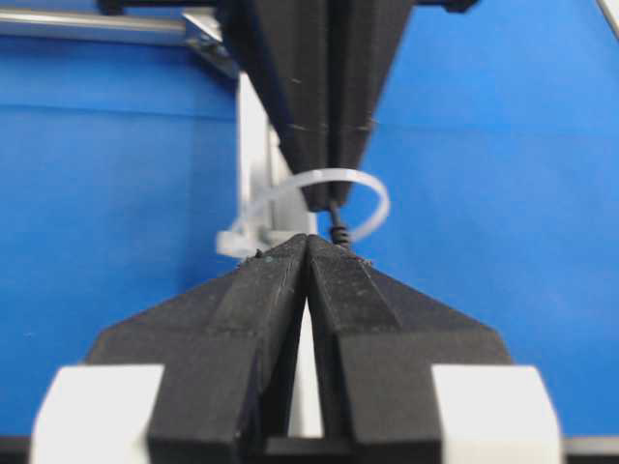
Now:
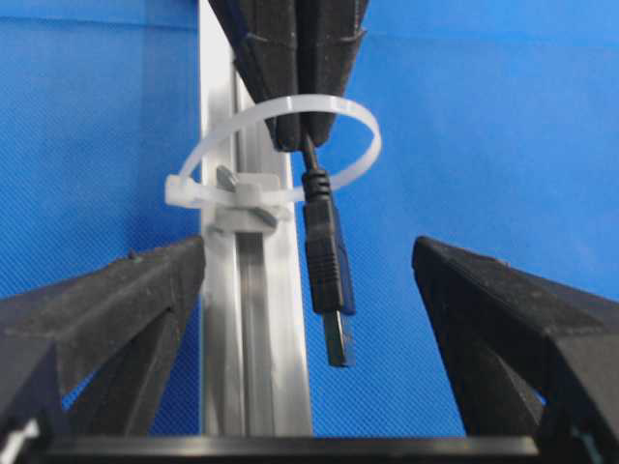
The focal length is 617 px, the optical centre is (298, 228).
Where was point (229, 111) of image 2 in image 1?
[265, 184]
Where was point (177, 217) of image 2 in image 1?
[222, 264]
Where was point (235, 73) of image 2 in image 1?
[272, 155]
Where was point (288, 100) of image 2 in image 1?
[319, 172]
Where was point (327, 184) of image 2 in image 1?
[347, 234]
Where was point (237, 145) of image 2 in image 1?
[272, 210]
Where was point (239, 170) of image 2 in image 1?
[273, 228]
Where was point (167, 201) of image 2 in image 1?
[217, 250]
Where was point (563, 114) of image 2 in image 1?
[542, 188]
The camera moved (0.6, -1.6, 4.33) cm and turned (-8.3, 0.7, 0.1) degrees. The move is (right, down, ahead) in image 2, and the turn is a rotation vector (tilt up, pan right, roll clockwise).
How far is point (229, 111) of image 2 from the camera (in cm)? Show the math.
Same point in image 1: (265, 184)
Lens distortion: small
Without the rotation = (265, 184) rotated by (8.3, -0.7, -0.1) degrees = (256, 93)
Disparity in x = 256 − 229 = 27 px
Pixels from centre = 256 − 298 = -42 px
Depth = (focal length × move right − pixels from centre × move ahead) ÷ disparity = (617 × 0.6 − (-42) × 4.33) ÷ 27 = (370.2 − (-181.86)) ÷ 27 = 552.06 ÷ 27 = 20.4 cm
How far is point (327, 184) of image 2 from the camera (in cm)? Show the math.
Same point in image 1: (347, 234)
Lens distortion: small
Without the rotation = (347, 234) rotated by (8.3, -0.7, -0.1) degrees = (340, 144)
Disparity in y = 144 − 184 = -40 px
Pixels from centre = 144 − 228 = -84 px
Depth = (focal length × move down − pixels from centre × move ahead) ÷ disparity = (617 × (-1.6) − (-84) × 4.33) ÷ (-40) = (-987.2 − (-363.72)) ÷ (-40) = -623.48 ÷ (-40) = 15.6 cm
